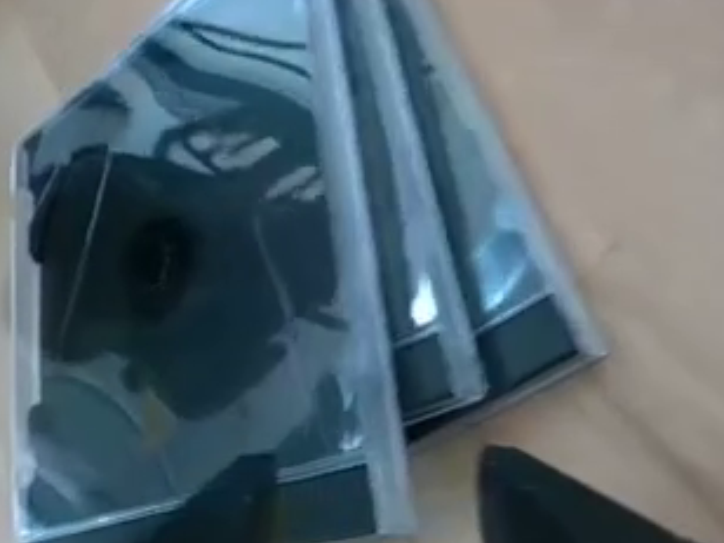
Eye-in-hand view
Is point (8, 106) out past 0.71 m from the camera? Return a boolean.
false
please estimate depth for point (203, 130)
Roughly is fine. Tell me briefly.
0.20 m.
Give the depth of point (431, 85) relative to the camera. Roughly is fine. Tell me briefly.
0.17 m.
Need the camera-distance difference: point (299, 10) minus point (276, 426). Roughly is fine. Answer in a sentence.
Point (299, 10) is farther by 0.03 m.
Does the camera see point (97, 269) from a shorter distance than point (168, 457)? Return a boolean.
false
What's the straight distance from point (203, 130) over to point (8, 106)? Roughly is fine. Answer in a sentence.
I'd say 0.16 m.
